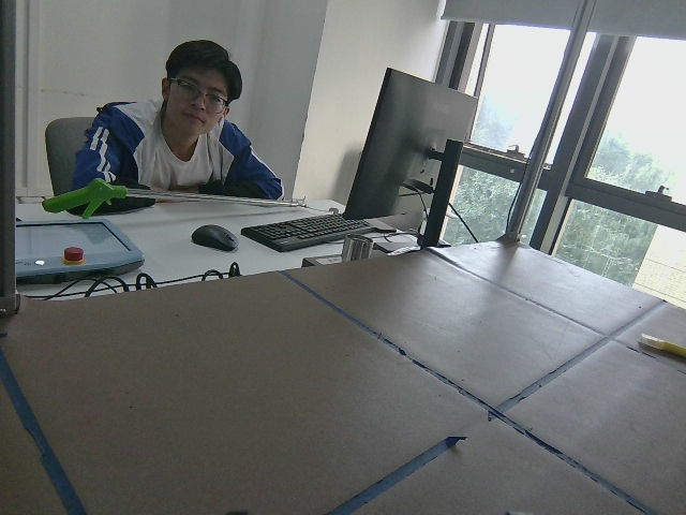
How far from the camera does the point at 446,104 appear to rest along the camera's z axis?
4.003 feet

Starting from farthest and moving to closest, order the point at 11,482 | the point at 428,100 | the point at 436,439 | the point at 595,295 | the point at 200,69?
the point at 200,69, the point at 428,100, the point at 595,295, the point at 436,439, the point at 11,482

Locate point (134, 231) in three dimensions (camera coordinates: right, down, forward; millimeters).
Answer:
(-466, -65, 1111)

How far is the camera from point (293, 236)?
1267mm

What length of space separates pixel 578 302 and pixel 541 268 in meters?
0.19

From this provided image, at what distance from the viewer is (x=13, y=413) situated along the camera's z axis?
40.1cm

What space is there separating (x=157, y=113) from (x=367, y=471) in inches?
48.89

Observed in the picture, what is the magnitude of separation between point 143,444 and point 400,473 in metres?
0.22

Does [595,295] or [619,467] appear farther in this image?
[595,295]

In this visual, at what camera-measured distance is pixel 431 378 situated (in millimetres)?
594

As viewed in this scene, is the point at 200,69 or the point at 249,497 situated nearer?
the point at 249,497

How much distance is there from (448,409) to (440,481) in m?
0.11

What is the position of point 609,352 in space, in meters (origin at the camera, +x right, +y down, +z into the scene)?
(0.418, 0.145, 0.783)

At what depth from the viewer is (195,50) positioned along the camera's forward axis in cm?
125.7

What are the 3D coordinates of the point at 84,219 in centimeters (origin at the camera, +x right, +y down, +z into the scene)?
(-53.2, -8.4, 102.2)

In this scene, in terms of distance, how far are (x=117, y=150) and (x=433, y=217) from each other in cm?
82.8

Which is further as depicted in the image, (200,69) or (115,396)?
(200,69)

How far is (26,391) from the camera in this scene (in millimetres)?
429

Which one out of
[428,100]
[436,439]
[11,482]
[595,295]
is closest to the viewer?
[11,482]

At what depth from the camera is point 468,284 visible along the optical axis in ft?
3.11

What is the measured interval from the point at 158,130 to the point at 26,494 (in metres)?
1.19

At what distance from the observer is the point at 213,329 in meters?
0.59

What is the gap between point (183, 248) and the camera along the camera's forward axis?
42.37 inches
